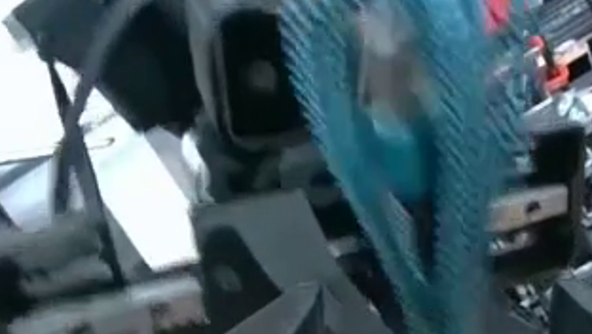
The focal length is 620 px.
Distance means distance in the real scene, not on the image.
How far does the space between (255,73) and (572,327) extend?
4.46 inches

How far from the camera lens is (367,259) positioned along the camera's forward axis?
17.7cm

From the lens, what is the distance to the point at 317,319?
0.10 metres

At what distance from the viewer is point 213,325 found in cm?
16.2

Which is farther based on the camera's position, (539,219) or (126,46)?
(126,46)

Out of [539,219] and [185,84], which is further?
[185,84]

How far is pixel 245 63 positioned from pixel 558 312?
0.359 feet

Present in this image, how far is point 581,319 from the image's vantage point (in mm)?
86

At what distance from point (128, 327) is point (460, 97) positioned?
0.12 m

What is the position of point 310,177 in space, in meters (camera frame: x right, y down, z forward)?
(0.005, 0.003, 0.182)

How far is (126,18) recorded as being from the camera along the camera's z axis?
21.8 centimetres

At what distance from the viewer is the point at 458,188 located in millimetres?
109

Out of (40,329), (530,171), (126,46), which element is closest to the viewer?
(40,329)

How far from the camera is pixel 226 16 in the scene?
6.53 inches

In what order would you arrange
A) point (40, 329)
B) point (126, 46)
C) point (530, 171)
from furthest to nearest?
point (126, 46) > point (530, 171) > point (40, 329)

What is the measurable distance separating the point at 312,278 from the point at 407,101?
0.177 feet

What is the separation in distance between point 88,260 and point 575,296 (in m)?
0.13

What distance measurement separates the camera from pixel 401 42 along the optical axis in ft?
0.35

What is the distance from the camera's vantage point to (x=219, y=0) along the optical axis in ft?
0.55

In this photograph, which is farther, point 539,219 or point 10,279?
point 539,219

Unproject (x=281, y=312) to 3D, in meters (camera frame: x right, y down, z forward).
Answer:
(-0.002, 0.021, 0.090)

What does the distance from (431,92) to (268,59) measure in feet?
0.25

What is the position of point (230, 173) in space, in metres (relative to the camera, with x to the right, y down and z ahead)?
(-0.018, 0.002, 0.183)
